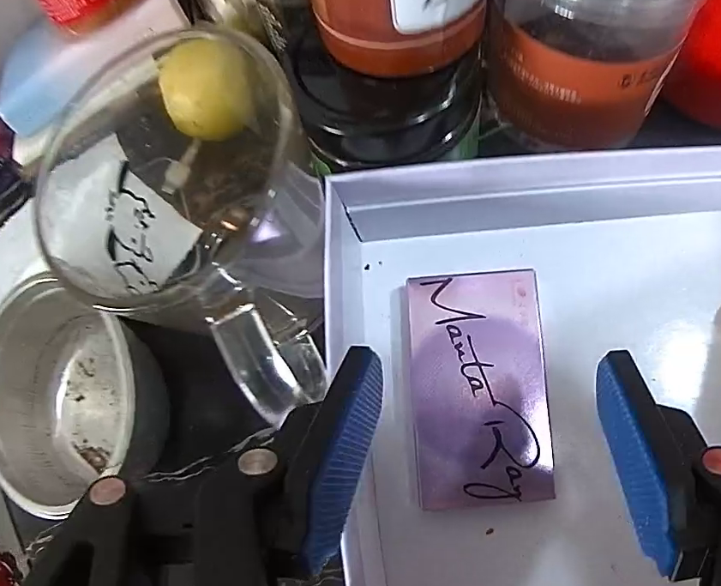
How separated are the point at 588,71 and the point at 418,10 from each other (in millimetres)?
70

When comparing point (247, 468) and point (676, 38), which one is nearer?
point (247, 468)

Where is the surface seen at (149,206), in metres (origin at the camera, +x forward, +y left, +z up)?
(0.197, 0.085, 0.031)

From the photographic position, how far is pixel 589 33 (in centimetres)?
14.2

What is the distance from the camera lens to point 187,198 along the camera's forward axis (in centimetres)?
23.4

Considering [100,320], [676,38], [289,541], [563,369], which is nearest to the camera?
[289,541]

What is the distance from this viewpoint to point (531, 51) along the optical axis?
0.165 metres

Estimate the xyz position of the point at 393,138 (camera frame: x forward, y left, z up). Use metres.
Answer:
(0.167, -0.010, 0.050)

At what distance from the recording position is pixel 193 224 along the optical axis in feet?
0.749

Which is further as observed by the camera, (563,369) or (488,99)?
(488,99)

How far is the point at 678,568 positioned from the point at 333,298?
0.130 meters

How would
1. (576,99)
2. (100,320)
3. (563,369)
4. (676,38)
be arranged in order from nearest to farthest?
(676,38) < (576,99) < (563,369) < (100,320)

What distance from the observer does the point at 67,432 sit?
0.747 ft

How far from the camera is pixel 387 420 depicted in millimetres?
204

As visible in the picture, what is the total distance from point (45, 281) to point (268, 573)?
0.186 metres

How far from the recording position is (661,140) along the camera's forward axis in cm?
21.4

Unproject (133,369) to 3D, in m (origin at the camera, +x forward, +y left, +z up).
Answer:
(0.177, 0.083, -0.029)

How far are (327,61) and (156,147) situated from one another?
0.093m

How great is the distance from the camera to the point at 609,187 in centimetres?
17.9

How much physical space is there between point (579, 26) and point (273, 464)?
0.151m

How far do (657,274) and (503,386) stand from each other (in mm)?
85

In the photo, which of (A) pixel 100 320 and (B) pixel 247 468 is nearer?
(B) pixel 247 468

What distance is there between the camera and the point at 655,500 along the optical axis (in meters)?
0.068
